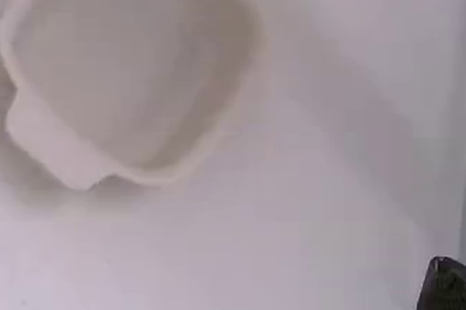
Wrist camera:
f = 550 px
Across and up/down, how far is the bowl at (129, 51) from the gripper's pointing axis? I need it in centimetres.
Left: 1.7 cm, then down: 6.9 cm

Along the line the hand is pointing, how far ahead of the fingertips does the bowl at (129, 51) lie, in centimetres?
28.3 cm

